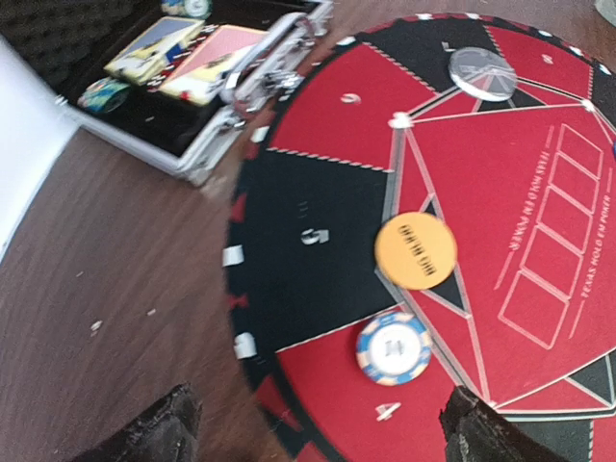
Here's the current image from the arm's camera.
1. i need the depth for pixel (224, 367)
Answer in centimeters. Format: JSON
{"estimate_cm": 18.5}
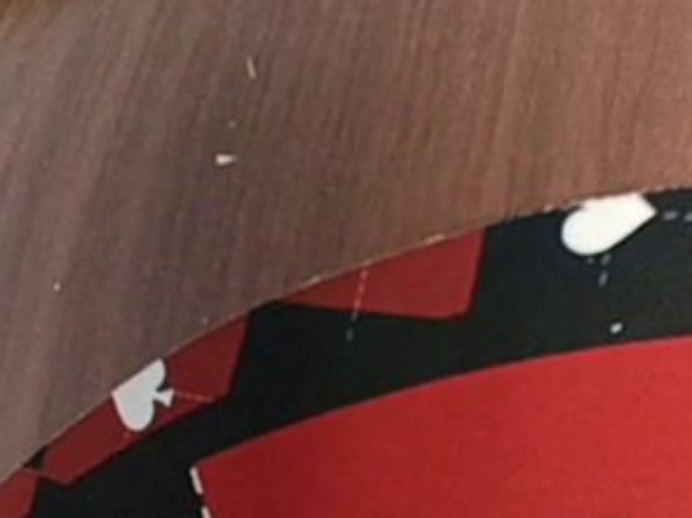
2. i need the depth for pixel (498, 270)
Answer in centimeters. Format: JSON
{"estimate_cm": 12.7}
